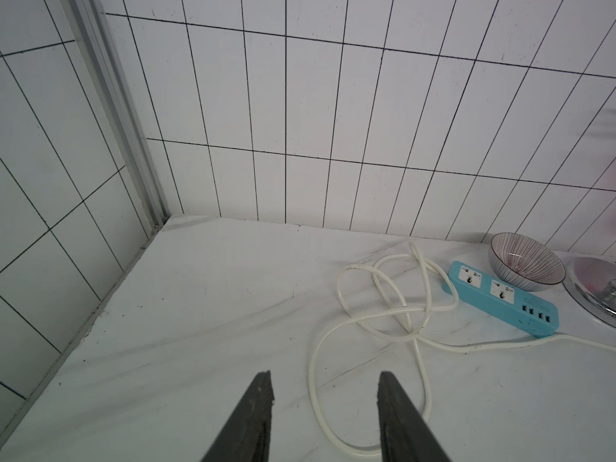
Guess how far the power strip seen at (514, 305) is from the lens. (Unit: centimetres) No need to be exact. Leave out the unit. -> 40
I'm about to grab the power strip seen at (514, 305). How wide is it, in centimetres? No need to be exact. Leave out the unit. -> 5
